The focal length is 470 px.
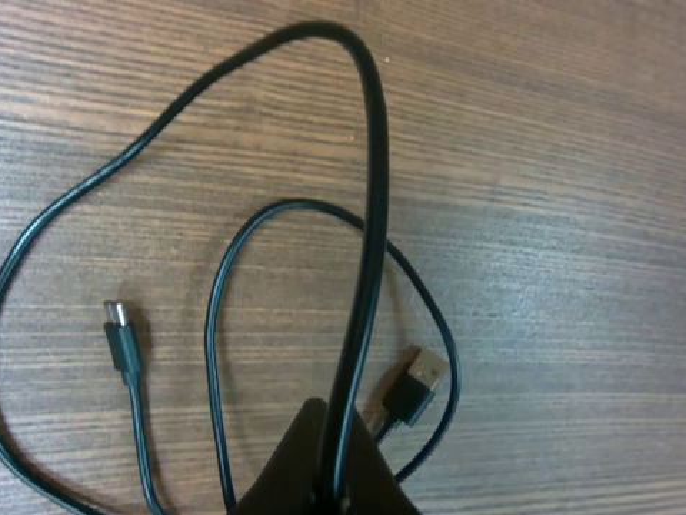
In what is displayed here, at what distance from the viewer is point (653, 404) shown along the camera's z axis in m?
0.236

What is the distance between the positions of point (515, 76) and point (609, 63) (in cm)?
5.4

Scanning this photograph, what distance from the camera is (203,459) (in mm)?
161

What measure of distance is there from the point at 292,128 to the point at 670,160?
19.1 cm

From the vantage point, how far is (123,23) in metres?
0.144

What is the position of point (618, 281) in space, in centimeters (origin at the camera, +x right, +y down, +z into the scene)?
(13.2, 1.1, 22.2)

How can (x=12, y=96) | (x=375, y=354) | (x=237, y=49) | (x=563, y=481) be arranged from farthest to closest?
(x=563, y=481) > (x=375, y=354) > (x=237, y=49) > (x=12, y=96)

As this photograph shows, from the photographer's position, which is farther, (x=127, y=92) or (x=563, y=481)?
(x=563, y=481)

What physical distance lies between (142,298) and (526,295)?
0.156 metres

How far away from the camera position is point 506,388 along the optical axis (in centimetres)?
20.4

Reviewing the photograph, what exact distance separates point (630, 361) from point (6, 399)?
261 millimetres

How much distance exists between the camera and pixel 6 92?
0.441ft

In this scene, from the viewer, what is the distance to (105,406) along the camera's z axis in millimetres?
149

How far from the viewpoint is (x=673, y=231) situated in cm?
23.3

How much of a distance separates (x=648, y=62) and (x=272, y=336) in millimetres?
216

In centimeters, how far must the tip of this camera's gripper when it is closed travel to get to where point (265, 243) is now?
8.3

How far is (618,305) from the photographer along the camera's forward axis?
0.223m

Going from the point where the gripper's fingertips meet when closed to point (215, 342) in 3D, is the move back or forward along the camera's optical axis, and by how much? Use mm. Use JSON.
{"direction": "forward", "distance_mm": 64}

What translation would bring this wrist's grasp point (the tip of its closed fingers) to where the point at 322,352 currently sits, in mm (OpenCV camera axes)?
(-5, 2, 78)

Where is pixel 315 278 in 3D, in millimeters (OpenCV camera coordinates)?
(-10, 8, 171)

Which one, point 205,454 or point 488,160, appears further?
point 488,160

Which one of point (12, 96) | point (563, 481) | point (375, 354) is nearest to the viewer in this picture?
point (12, 96)

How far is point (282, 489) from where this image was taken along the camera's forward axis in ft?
0.193

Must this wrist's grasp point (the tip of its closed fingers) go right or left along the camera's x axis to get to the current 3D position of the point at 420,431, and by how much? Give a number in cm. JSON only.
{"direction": "right", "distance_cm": 3.4}

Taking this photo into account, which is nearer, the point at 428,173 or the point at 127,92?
the point at 127,92

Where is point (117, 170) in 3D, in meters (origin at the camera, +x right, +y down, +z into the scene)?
(-0.071, -0.027, 0.145)

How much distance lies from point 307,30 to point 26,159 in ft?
0.330
